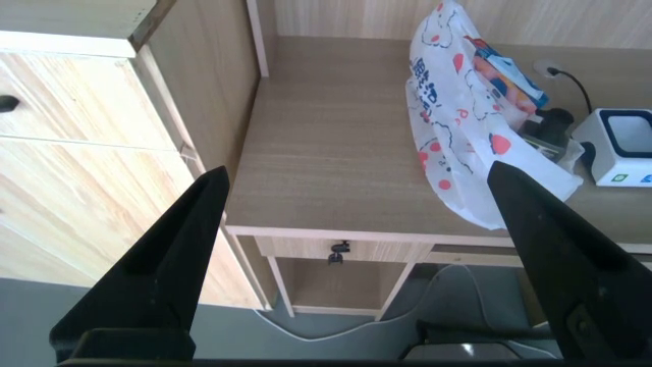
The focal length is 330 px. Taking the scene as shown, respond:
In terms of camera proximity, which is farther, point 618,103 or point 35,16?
point 618,103

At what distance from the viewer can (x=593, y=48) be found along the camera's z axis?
2.418 ft

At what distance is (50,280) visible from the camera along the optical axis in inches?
43.41

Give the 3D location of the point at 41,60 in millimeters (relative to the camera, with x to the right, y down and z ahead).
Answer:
(-269, -124, 325)

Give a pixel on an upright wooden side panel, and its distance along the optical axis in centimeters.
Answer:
[204,92], 45.3 centimeters

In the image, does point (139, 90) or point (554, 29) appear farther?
point (554, 29)

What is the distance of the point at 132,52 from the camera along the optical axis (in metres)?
0.301

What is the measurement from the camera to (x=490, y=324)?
1091 mm

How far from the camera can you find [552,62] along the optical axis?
2.312ft

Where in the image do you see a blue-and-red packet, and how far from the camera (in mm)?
(505, 83), 479 mm

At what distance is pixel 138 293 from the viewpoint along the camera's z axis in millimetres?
77

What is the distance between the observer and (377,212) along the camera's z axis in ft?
1.636

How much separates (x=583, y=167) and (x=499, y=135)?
0.251 m

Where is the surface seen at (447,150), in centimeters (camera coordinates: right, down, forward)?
(18.1, -5.7, 48.7)

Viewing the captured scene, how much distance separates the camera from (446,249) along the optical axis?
0.565 metres

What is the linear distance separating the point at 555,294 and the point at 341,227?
1.294 feet

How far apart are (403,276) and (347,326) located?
447 millimetres

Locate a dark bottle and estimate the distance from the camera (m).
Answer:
(551, 128), 0.435 m

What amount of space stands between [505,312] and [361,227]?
35.75 inches

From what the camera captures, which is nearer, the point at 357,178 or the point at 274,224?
the point at 274,224
